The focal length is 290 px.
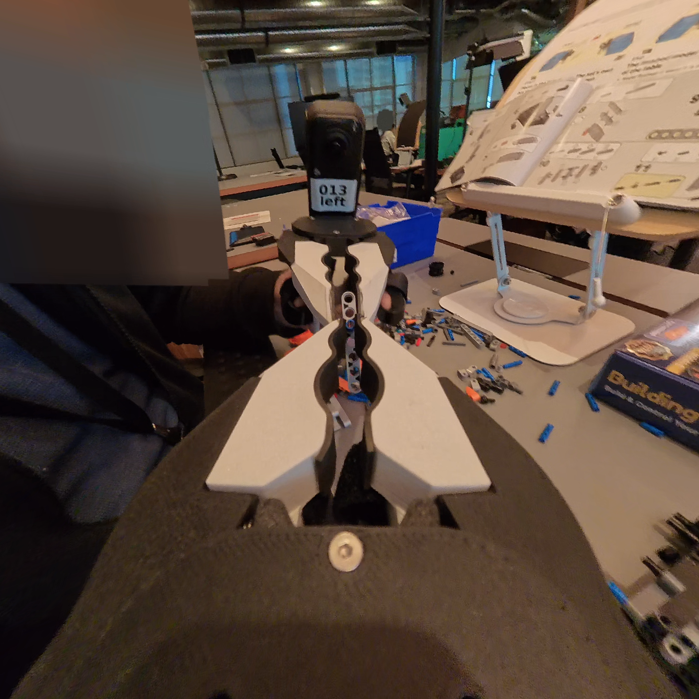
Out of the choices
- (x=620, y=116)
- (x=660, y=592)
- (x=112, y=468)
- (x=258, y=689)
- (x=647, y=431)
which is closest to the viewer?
(x=258, y=689)

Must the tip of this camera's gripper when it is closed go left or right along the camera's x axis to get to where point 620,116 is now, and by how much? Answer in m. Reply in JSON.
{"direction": "right", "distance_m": 0.271}

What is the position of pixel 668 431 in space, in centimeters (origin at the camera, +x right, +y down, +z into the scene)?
(28.0, 7.2, 25.8)

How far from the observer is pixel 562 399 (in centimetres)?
31.0

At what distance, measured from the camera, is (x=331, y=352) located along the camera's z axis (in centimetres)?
10.6

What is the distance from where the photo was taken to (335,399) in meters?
0.341

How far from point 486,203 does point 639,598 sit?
15.96 inches

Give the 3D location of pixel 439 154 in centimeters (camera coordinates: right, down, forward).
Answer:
(77.8, -167.3, 252.2)

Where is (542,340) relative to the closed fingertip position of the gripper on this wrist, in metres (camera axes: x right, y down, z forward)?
(0.254, 0.004, 0.235)

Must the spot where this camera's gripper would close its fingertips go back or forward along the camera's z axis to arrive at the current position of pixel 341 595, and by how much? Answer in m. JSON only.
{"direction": "back", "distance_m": 0.108}

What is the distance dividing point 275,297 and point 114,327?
0.163 meters

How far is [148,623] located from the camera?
4.2 centimetres

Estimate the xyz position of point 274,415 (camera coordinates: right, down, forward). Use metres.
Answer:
(-0.020, 0.018, 0.080)

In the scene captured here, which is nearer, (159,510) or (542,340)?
(159,510)

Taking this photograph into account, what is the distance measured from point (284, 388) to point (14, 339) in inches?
8.68

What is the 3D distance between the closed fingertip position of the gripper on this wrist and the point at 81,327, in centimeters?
22.9

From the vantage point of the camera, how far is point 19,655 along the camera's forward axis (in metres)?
0.150

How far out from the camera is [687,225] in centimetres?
23.6

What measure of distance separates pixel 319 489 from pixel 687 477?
0.325m

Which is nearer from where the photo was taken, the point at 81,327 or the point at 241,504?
the point at 241,504

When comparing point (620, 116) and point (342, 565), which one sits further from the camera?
point (620, 116)

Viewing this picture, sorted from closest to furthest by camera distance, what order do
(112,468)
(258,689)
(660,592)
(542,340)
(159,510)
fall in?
1. (258,689)
2. (159,510)
3. (660,592)
4. (112,468)
5. (542,340)

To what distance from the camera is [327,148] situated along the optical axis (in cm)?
22.4

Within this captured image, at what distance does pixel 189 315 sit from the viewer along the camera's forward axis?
411 millimetres

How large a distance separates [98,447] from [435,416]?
0.260 m

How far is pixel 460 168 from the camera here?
1.474ft

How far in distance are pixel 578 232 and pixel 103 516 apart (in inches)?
115.86
